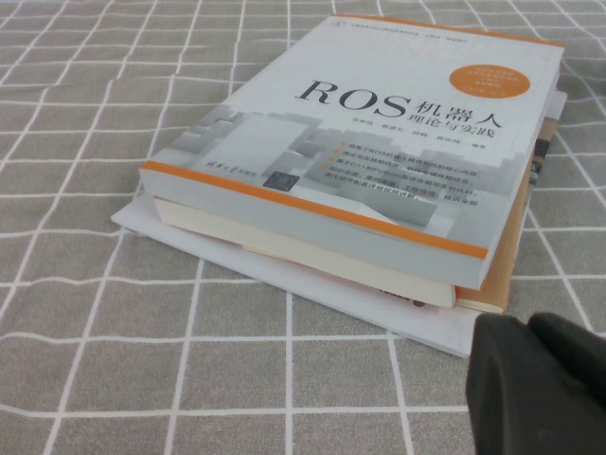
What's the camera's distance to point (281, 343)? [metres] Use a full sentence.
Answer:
Point (281, 343) has a depth from the camera of 0.265 metres.
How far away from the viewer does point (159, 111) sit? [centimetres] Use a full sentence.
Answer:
Point (159, 111) is at a depth of 43.8 centimetres.
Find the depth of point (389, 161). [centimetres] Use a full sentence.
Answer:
Along the camera's viewing axis, point (389, 161) is 29.1 centimetres out.
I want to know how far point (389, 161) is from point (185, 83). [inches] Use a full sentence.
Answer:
The distance of point (389, 161) from point (185, 83) is about 9.6 inches.
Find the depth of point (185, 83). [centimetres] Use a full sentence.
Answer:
Along the camera's viewing axis, point (185, 83) is 47.1 centimetres out.
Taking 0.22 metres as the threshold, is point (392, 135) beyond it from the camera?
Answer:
Yes.
